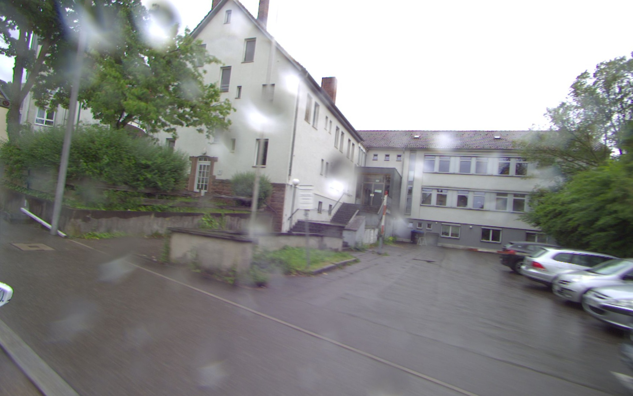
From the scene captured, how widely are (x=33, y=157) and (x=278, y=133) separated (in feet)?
37.1

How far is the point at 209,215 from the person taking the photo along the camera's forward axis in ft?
41.1

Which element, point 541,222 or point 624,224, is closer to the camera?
point 624,224

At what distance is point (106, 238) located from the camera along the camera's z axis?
8.62m

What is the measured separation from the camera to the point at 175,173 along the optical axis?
1112cm

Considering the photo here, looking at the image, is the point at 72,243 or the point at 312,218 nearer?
the point at 72,243

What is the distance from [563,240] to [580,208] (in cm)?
618

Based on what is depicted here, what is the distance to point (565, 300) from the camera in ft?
32.0

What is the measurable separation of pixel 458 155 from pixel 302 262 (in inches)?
1136

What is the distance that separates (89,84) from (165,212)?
4467 millimetres

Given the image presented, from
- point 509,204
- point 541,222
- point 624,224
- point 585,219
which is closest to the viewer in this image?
point 624,224

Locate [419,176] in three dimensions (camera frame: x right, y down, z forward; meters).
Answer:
(10.65, -3.09, 34.18)

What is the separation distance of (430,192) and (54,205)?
31.3 m

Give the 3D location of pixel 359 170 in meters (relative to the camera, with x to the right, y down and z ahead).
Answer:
(3.99, -3.40, 31.54)

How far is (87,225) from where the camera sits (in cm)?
824

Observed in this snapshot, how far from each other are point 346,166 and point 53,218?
23.4 metres

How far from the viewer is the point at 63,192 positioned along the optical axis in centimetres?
803

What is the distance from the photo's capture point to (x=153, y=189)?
34.7ft

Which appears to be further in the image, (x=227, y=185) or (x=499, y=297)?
(x=227, y=185)

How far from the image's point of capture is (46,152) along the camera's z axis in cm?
902

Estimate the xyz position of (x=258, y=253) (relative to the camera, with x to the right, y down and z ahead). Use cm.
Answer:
(-176, 135, 967)

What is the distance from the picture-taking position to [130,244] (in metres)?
8.22

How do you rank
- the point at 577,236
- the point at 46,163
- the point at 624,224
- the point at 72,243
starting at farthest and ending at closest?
the point at 577,236, the point at 624,224, the point at 46,163, the point at 72,243
